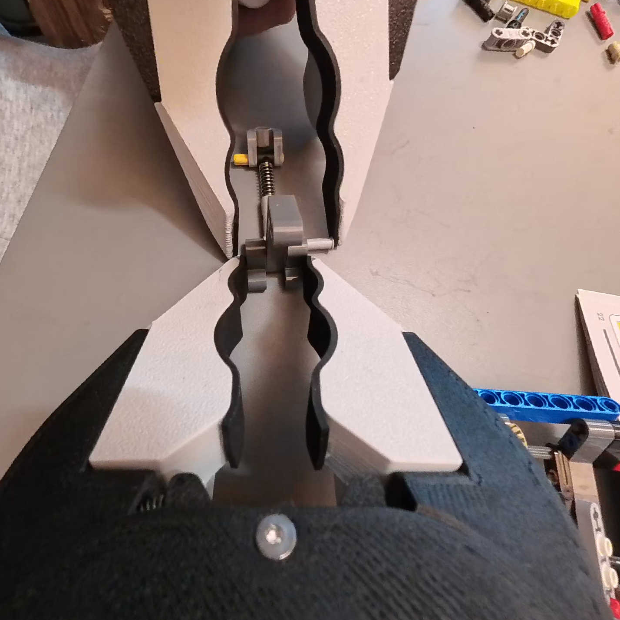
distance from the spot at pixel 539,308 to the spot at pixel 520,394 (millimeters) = 53
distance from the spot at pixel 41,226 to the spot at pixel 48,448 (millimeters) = 122
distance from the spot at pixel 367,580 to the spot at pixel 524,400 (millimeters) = 113
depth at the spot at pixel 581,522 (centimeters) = 12.7
